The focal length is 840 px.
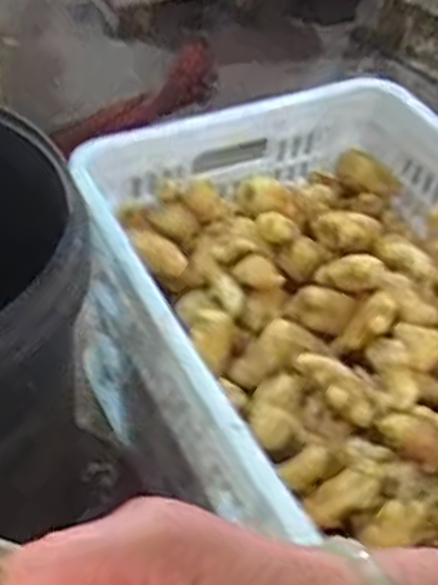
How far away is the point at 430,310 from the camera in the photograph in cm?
73.2

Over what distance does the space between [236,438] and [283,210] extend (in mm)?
298

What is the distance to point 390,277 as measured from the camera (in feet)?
2.402

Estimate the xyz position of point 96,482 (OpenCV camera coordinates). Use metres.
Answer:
(-0.125, 0.194, 0.841)

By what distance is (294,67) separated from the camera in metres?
1.435

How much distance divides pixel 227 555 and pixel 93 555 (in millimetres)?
40

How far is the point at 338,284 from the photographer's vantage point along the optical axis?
2.449 ft

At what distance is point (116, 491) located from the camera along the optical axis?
2.778ft

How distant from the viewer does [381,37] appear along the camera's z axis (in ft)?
4.636

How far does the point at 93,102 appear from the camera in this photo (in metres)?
1.287

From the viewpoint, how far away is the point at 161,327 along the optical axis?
627 millimetres

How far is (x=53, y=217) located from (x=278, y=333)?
0.211 meters

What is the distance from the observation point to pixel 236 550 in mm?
247

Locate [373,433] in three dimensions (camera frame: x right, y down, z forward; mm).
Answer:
(117, 109, 663)

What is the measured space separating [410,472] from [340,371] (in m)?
0.093

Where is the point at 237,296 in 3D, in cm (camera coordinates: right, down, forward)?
(1.5, 0.4, 74.5)

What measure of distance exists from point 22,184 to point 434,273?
0.362 m

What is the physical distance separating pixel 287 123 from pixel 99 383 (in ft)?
1.109
